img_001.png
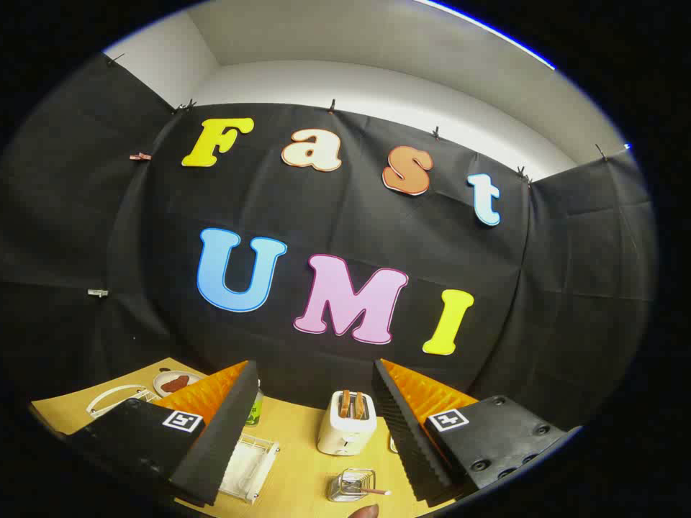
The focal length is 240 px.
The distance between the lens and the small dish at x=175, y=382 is 50.9 centimeters.
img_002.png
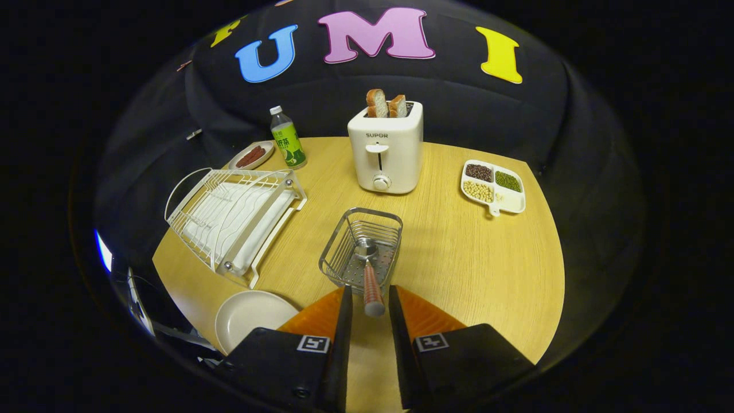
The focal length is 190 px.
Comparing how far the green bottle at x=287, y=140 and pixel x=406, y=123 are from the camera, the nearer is pixel x=406, y=123.
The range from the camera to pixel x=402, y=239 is 30.3 centimeters.
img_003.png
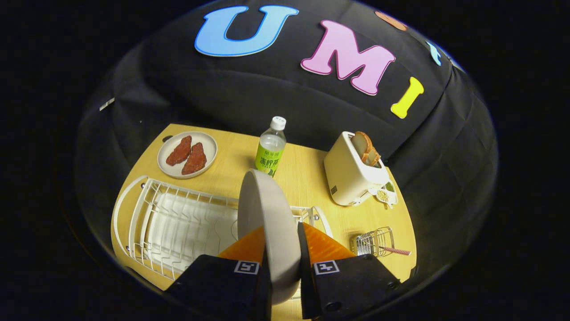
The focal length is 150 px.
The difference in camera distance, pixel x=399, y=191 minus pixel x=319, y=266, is 51.8 centimeters.
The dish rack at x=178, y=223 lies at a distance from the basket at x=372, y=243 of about 51.5 centimeters.
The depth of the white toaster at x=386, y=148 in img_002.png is 27.6 centimeters.
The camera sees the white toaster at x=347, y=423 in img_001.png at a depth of 42.9 centimeters.
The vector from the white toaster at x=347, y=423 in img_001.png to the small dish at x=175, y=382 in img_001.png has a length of 56.3 centimeters.
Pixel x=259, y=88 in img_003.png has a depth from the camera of 43.0 centimeters.
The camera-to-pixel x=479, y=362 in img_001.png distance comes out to 83.2 centimeters.
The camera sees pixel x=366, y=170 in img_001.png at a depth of 85.4 centimeters.
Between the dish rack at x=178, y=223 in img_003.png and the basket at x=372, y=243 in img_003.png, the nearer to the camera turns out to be the dish rack.
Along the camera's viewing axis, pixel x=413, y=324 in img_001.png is 80.6 centimeters out.
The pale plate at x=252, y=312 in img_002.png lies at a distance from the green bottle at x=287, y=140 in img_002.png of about 44.5 centimeters.
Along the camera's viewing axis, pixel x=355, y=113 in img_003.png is 55.2 centimeters out.
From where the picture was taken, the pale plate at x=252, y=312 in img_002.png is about 21.8 centimeters away.
